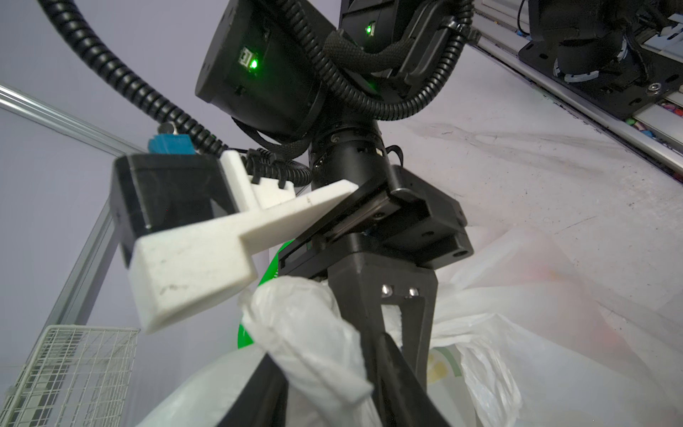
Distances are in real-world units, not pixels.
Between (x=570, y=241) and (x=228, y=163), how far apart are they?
395 mm

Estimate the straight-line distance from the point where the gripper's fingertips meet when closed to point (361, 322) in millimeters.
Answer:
15

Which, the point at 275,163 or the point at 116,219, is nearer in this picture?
the point at 116,219

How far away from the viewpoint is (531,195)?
1.119ft

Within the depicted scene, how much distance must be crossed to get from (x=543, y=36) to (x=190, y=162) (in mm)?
432

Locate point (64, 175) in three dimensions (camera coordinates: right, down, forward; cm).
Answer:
(-54.6, -6.6, 48.4)

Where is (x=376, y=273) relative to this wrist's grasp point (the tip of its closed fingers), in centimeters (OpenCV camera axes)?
(1.9, -2.4, 1.5)

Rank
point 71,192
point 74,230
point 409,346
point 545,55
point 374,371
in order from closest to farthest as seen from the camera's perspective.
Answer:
point 374,371, point 409,346, point 545,55, point 74,230, point 71,192

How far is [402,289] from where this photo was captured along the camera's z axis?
118 mm

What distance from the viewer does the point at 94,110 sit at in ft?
1.73

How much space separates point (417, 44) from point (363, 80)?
0.03 meters

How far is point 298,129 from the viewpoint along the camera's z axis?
14.4cm

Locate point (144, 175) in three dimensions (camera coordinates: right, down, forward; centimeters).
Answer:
(-5.4, -0.9, 6.8)

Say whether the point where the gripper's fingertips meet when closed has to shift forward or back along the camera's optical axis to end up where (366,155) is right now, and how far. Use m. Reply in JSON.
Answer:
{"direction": "forward", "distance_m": 0.048}

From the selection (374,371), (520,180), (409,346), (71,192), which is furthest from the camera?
(71,192)

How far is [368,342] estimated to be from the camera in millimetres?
97

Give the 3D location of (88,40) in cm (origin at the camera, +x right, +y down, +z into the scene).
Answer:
(-8.3, -5.4, 8.1)

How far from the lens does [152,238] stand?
64 millimetres

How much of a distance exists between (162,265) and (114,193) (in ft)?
0.09

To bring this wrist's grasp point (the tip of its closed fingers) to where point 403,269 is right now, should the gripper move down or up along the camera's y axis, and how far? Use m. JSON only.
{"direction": "up", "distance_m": 0.023}

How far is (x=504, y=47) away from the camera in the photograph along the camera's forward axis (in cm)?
45.5

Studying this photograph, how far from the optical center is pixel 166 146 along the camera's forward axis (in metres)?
0.08

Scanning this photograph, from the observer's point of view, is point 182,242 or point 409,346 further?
point 409,346

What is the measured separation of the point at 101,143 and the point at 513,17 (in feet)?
3.00

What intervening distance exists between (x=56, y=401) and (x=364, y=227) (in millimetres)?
509

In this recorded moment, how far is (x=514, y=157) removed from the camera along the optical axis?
0.37 metres

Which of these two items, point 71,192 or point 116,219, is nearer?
point 116,219
